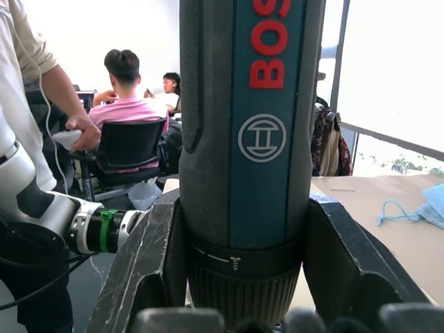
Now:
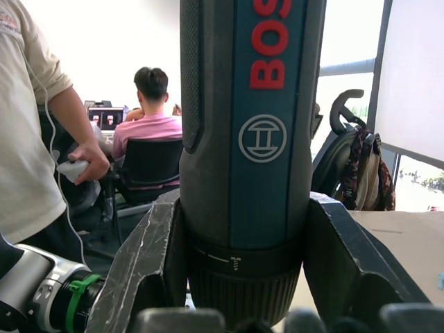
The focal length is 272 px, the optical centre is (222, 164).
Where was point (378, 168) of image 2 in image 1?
[338, 143]
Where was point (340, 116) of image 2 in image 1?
hidden
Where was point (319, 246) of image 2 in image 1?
on the gripper
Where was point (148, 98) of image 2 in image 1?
[121, 81]
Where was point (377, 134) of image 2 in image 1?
[338, 113]
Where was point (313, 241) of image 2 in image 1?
on the gripper
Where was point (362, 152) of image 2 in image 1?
[325, 128]
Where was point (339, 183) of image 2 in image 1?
hidden
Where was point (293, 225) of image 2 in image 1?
on the gripper
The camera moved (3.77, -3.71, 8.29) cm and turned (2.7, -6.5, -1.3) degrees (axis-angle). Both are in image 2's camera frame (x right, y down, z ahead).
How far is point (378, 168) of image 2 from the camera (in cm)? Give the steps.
In image 1: (338, 143)
Lens distortion: small
With the camera's turn undone = (338, 143) rotated by (-2.7, 6.5, 1.3) degrees = (376, 158)
Disparity in y = 158 - 168 = -10 px
Pixels from centre = 158 - 164 = -6 px
Depth = (focal length · move down - pixels from centre · move ahead) / disparity = (272 · (-3.71) - (-6) · 8.29) / (-10) = (-1009.12 - (-49.74)) / (-10) = -959.38 / (-10) = 95.9 cm
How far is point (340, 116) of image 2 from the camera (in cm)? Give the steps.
In image 1: hidden, so can't triangulate
Estimated depth ≈ 95.1 cm
